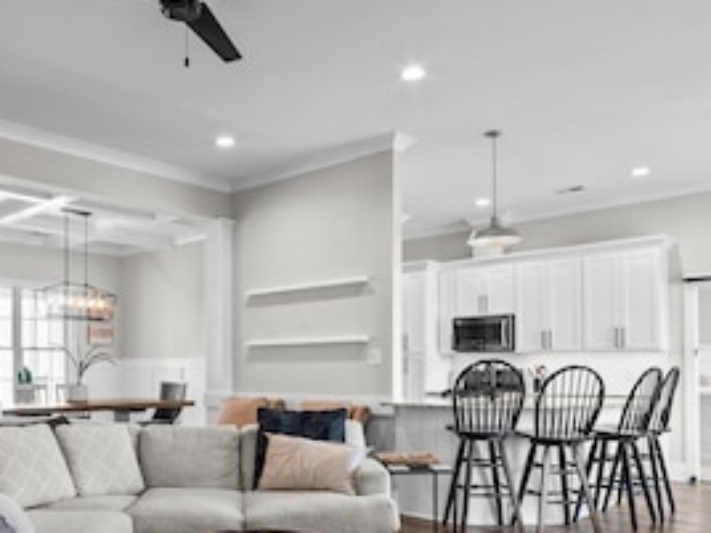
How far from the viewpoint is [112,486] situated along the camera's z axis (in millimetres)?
3888

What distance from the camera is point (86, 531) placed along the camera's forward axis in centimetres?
292

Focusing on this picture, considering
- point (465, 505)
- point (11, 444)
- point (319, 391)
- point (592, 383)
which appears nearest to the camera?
point (11, 444)

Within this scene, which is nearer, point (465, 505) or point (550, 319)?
point (465, 505)

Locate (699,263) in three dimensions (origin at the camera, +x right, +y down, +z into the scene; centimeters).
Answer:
(325, 4, 778)

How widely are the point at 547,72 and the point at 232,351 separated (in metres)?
3.59

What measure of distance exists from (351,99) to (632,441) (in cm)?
314

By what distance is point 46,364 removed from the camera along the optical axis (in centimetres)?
951

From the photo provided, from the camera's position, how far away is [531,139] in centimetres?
618

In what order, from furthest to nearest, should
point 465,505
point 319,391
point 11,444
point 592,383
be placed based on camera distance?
point 592,383 → point 319,391 → point 465,505 → point 11,444

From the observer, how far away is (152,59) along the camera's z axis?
429 cm

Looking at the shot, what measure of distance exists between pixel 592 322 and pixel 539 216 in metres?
1.43

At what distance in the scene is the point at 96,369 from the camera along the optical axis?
10335mm

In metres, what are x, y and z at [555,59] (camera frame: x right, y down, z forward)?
(1.10, -1.15, 4.66)

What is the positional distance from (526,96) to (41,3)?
10.1 ft

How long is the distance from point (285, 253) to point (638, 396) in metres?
3.08

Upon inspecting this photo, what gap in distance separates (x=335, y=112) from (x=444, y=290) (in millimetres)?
4356

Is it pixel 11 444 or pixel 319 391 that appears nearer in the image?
pixel 11 444

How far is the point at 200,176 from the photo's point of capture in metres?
6.71

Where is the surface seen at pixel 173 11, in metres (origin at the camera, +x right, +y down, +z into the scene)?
(-0.77, -1.03, 3.15)

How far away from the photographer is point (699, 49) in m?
4.60

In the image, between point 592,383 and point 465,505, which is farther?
point 592,383

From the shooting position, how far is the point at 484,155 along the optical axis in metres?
6.53
